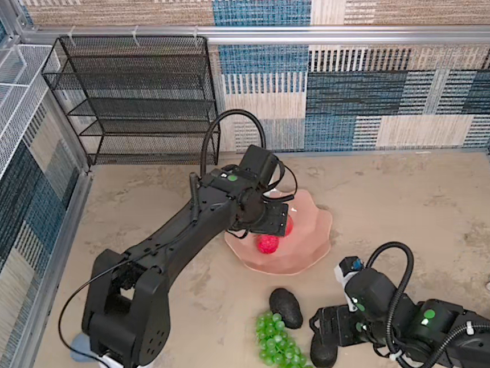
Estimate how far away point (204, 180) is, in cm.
66.7
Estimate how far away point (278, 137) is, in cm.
123.6
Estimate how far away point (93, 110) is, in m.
1.112
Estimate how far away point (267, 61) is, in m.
1.052
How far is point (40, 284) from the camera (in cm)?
103.6
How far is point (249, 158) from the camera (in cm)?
73.8
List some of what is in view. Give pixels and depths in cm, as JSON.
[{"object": "green fake grape bunch", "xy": [276, 347], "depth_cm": 84.2}, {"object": "black wire shelf rack", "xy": [124, 100], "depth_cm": 112.4}]
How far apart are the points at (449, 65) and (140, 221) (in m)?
0.865
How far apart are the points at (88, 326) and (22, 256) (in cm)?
55.0
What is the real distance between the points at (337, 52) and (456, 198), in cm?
48.2
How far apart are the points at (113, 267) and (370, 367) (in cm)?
57.6
